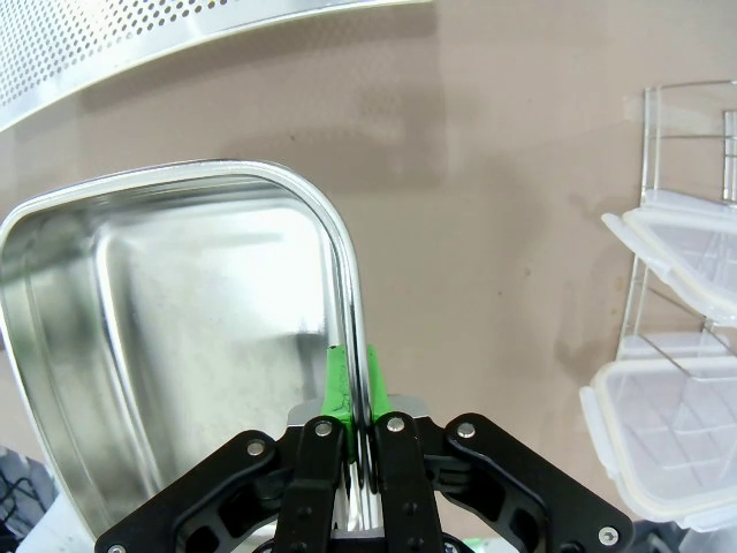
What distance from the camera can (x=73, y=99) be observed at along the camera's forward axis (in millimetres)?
302

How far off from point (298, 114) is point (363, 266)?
0.120m

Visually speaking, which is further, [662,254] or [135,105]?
[135,105]

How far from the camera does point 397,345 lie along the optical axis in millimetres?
312

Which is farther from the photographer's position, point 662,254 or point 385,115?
point 385,115

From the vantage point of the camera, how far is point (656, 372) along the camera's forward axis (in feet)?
0.960

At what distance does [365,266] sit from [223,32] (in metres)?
0.216

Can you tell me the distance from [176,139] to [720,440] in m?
0.574

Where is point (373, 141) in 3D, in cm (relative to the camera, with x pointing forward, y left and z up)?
(28.0, 0.0, 9.9)

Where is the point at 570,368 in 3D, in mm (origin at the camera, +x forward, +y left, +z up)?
(301, -155, -66)

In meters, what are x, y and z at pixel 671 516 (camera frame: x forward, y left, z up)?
(0.170, -0.172, -0.134)

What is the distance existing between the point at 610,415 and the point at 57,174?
20.07 inches

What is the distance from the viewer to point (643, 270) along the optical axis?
0.276 meters

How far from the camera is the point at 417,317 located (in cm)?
30.5

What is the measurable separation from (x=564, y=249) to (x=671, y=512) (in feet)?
0.637

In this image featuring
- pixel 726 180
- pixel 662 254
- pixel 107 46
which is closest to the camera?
pixel 662 254

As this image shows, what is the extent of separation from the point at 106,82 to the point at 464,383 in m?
0.407

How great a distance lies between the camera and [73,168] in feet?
1.044

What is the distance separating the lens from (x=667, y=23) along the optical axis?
0.228 metres

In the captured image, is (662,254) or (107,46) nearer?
(662,254)

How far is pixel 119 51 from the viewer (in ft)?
0.936

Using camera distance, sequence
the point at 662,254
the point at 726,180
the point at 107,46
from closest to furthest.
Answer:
the point at 662,254 → the point at 726,180 → the point at 107,46

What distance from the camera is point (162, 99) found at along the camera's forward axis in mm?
291
